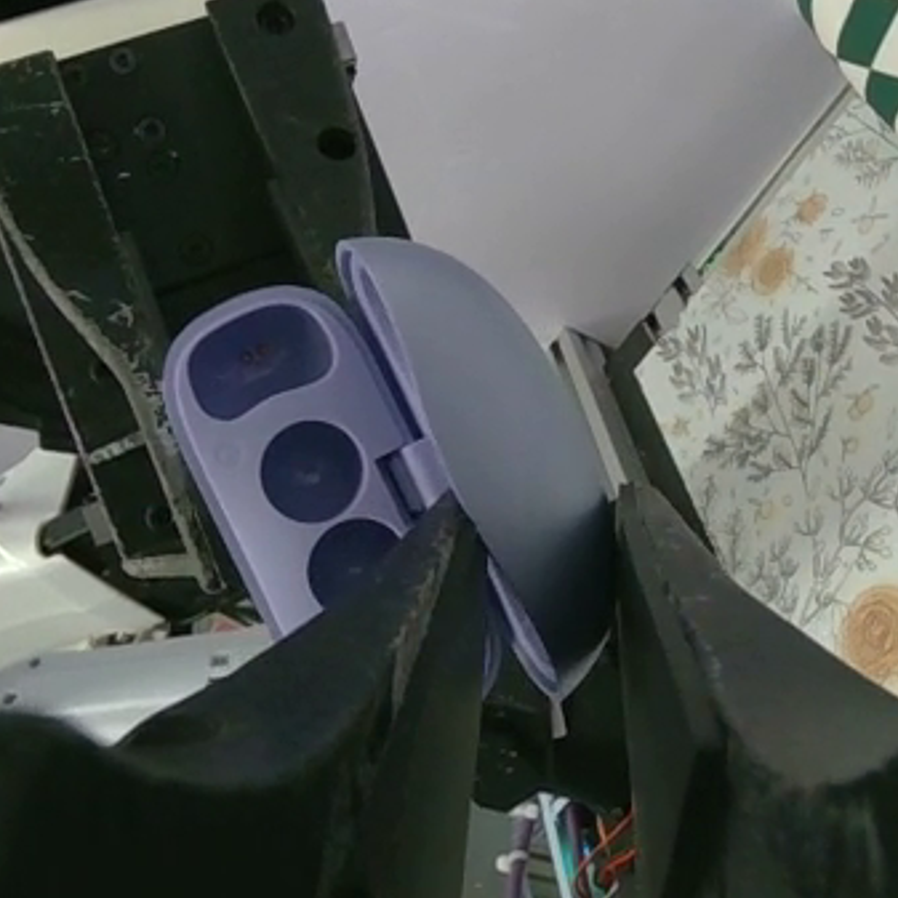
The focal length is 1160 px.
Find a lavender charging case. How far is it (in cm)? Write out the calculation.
Pixel: (393, 406)
Edges: (243, 574), (576, 407)
Span in pixels = √((576 - 243)² + (574 - 407)²) = 373 px
Physical span ≈ 4.5 cm
Depth = focal length × physical span / span in pixels = 1160 × 4.5 / 373 = 14.0 cm
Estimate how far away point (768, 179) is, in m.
0.671
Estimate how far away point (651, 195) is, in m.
0.738
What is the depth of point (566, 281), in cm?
76.4
